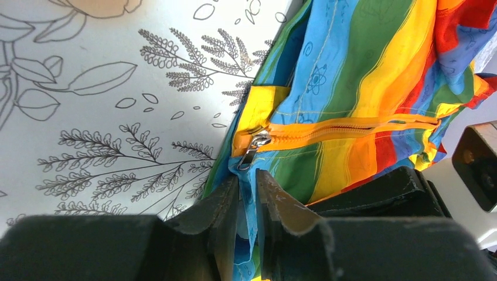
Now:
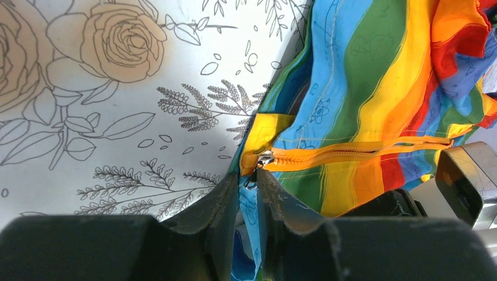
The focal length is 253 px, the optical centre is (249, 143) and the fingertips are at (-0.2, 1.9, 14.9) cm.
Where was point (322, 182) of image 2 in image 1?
[318, 160]
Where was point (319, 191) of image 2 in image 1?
[314, 169]
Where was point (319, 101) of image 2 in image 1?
[314, 67]
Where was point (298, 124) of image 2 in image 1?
[295, 94]
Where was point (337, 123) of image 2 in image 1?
[335, 94]
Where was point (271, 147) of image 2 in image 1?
[269, 123]
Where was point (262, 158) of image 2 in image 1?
[257, 139]
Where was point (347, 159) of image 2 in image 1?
[343, 136]
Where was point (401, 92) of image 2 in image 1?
[403, 63]
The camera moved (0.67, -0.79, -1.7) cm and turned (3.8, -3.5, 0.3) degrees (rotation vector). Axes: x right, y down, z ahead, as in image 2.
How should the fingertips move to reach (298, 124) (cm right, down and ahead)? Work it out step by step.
Match in image 1: (295, 94)
Lens distortion: too large to triangulate
Estimated depth: about 15.3 cm
Right of the camera = (x - centre x) * depth / focal length = (298 - 249) * 15.3 / 253 = 3.0 cm
Down from the camera = (y - centre y) * depth / focal length = (124 - 143) * 15.3 / 253 = -1.1 cm
From the fingertips = (right, down, depth) - fingertips = (3.0, -1.1, 15.3) - (-0.2, 1.9, 14.9) = (3.2, -3.0, 0.4) cm
Is that point where the fingertips would close? no
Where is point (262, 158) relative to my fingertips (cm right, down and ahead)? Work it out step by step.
Match in image 1: (257, 139)
Lens distortion: too large to triangulate
Estimated depth: about 15.2 cm
Right of the camera = (x - centre x) * depth / focal length = (262 - 249) * 15.2 / 253 = 0.8 cm
Down from the camera = (y - centre y) * depth / focal length = (158 - 143) * 15.2 / 253 = 0.9 cm
From the fingertips = (right, down, depth) - fingertips = (0.8, 0.9, 15.2) - (-0.2, 1.9, 14.9) = (1.0, -1.0, 0.3) cm
Is that point where the fingertips would close? maybe
